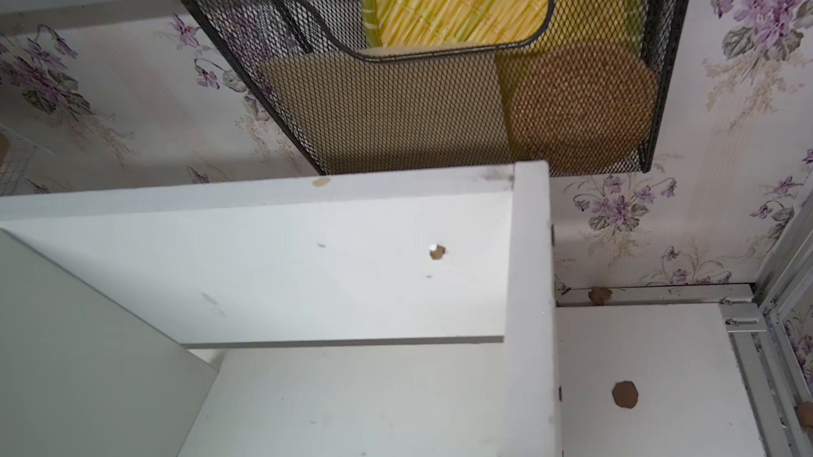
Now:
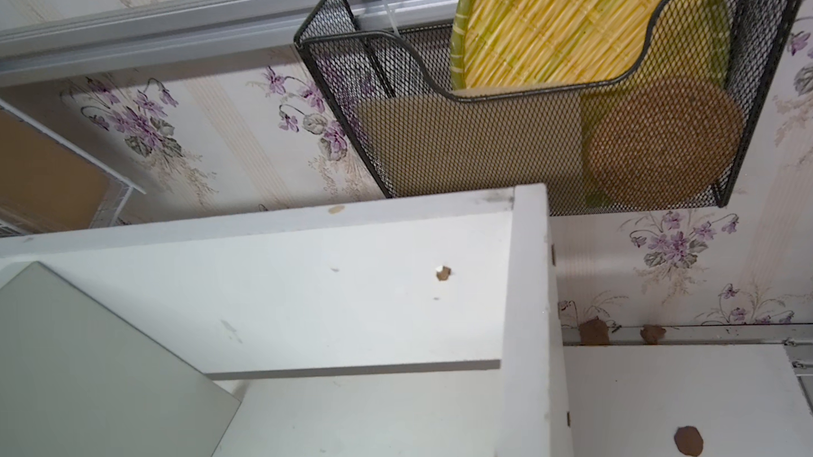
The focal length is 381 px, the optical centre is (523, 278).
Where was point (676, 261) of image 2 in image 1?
[619, 225]
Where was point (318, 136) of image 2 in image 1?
[242, 94]
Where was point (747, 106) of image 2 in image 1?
[658, 72]
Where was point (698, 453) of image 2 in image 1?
[633, 405]
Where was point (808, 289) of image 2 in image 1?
[743, 250]
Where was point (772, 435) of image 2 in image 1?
[700, 387]
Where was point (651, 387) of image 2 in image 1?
[593, 346]
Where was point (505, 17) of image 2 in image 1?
out of view
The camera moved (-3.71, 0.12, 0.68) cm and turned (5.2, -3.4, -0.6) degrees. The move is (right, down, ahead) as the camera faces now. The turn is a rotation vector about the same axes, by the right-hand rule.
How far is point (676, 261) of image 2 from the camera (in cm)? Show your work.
In image 1: (619, 225)
Lens distortion: small
Corrected for the turn = (619, 225) rotated by (-5.2, 3.4, 0.6) degrees = (643, 260)
Shift in x = 643 - 676 = -33 px
Pixels from centre = 643 - 523 = 120 px
Depth = (focal length * move right - pixels from centre * move ahead) / shift = (381 * (-3.71) - 120 * 0.68) / (-33) = (-1413.51 - 81.6) / (-33) = -1495.11 / (-33) = 45.3 cm
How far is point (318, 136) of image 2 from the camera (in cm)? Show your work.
In image 1: (242, 94)
Lens distortion: small, but non-square pixels can throw off triangulation
Depth ~ 38.6 cm
